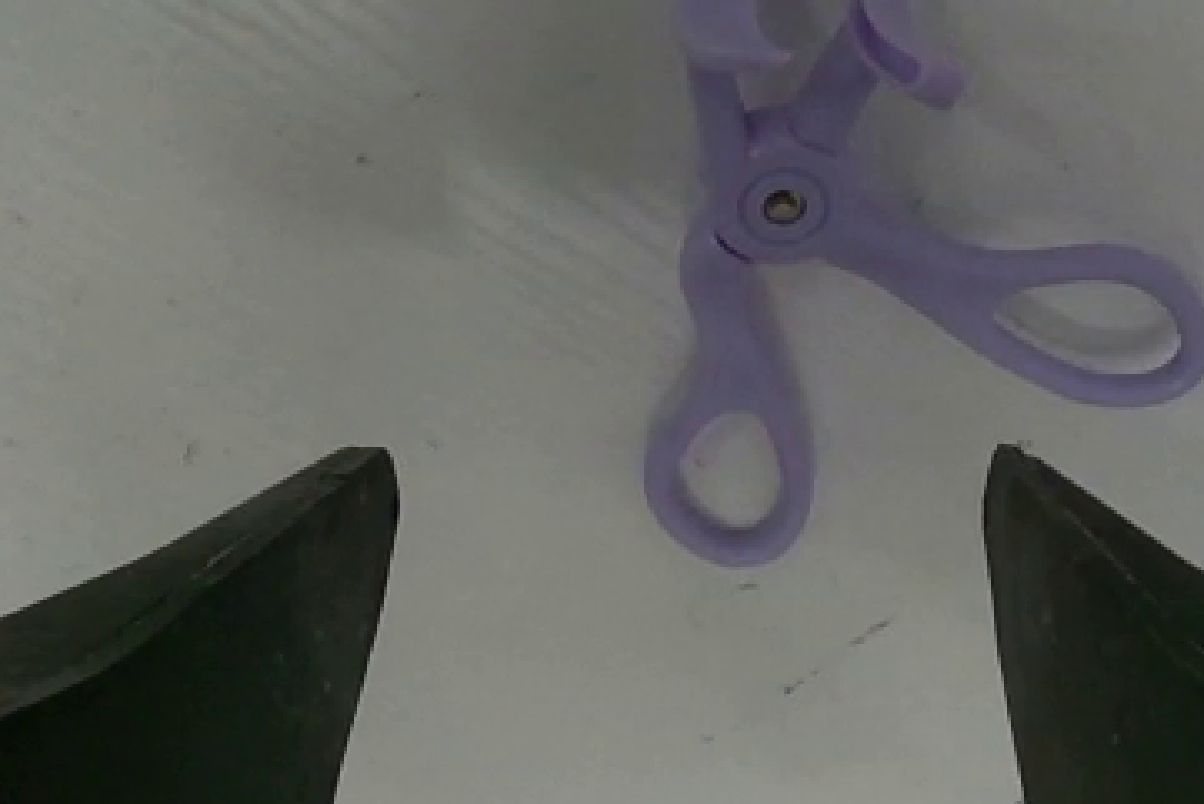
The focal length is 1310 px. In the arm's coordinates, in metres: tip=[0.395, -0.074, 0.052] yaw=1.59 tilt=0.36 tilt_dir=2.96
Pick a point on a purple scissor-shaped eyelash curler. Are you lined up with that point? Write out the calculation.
Purple scissor-shaped eyelash curler: at (788, 205)
Where the gripper would land: (676, 293)
Error right in the image ≈ 0.014 m
Error up in the image ≈ 0.020 m
Image right, in the arm's axes = (cos(yaw), sin(yaw)) = (cos(1.59), sin(1.59)) = (-0.019, 1.000)
Image up, in the arm's axes = (-sin(yaw), cos(yaw)) = (-1.000, -0.019)
Move = error right · image right + error up · image up = 0.014 · (-0.019, 1.000) + 0.020 · (-1.000, -0.019) = (-0.020, 0.014) m
New position = tip + move = (0.395, -0.074) + (-0.020, 0.014) = (0.375, -0.060) m
Distance to move = √((-0.020)² + 0.014²) = 0.024 m
Lined up (within 0.02 m)? 0.024 ≥ 0.02, so no
